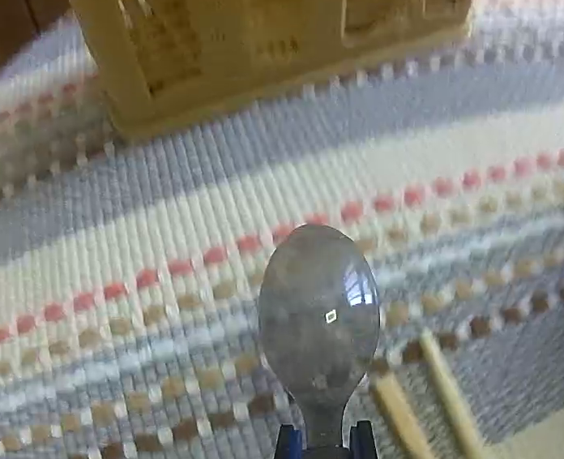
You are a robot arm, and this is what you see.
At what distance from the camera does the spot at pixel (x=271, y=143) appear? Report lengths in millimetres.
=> Depth: 202 millimetres.
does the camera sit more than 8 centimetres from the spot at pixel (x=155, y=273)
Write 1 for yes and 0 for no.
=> 1
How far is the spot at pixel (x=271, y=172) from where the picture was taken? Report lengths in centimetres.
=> Looks like 19.3 centimetres.
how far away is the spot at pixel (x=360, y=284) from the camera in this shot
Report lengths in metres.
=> Around 0.130 metres.
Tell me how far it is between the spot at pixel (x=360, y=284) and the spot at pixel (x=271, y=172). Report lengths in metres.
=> Around 0.077 metres, point to point.
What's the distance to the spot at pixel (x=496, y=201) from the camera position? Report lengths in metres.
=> Around 0.181 metres.
